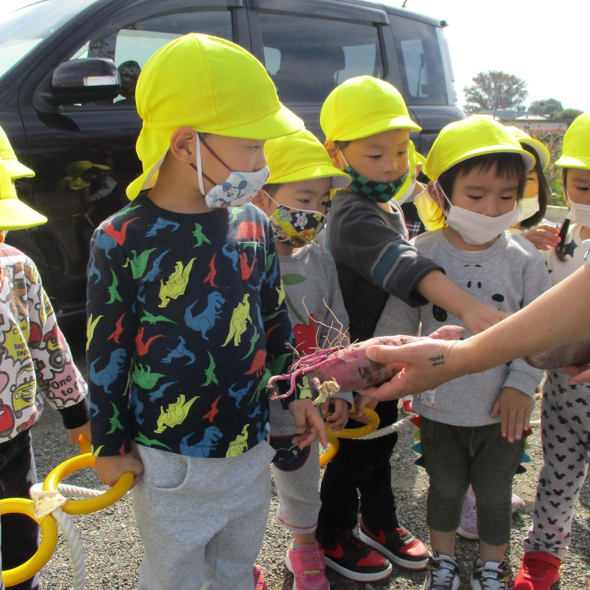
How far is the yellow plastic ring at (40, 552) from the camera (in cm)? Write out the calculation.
Edge pixels: (17, 498), (20, 584)
Physical span ≈ 18.8 cm
Span in pixels = √((20 - 17)² + (584 - 498)²) = 86 px
Focal length ≈ 590 px
Depth = focal length · physical span / span in pixels = 590 · 18.8 / 86 = 129.0 cm
